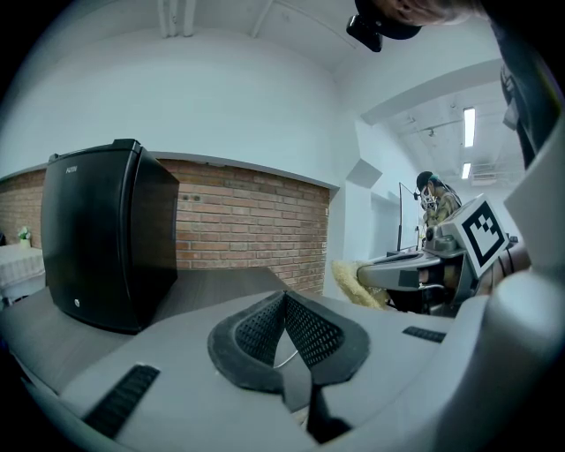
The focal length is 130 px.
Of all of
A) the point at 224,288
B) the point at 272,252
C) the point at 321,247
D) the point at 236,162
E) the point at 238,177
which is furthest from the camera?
the point at 321,247

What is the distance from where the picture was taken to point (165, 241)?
0.40m

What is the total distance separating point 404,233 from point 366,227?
955 millimetres

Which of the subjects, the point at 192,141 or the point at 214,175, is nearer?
the point at 192,141

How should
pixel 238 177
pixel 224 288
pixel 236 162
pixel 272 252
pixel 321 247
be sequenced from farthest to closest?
pixel 321 247
pixel 272 252
pixel 238 177
pixel 236 162
pixel 224 288

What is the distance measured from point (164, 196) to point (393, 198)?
7.891 feet

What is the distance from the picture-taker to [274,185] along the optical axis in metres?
0.96

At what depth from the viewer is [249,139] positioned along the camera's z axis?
2.368 ft

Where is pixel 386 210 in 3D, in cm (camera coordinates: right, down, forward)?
(136.0, -18.9, 149.5)

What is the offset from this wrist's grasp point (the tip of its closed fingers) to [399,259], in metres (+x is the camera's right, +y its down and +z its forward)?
(0.168, -0.002, 0.050)

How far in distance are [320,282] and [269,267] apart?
56.1 cm

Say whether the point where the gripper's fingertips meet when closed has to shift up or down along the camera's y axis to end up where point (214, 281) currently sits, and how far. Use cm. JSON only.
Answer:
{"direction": "down", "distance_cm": 23.7}

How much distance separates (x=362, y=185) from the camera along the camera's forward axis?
1155 millimetres

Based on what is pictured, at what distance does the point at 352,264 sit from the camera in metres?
0.16

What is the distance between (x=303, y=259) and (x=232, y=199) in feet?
2.36

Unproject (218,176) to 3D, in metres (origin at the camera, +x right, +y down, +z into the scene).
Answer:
(-0.415, -0.314, 0.778)

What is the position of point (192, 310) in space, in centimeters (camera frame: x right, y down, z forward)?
(-30.8, 29.3, 35.6)

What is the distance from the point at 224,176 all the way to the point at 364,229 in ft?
4.12

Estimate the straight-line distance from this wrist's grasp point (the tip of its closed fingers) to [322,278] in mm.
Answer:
1228

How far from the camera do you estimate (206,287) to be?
533 millimetres

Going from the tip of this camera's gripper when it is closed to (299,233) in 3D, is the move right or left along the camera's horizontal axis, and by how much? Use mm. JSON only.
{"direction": "right", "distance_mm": 125}

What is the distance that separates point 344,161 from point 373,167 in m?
0.28

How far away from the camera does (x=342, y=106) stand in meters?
1.01

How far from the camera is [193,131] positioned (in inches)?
22.58

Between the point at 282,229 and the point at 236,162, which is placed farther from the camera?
the point at 282,229

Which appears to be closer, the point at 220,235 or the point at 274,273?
the point at 220,235

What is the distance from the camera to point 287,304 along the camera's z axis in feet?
0.32
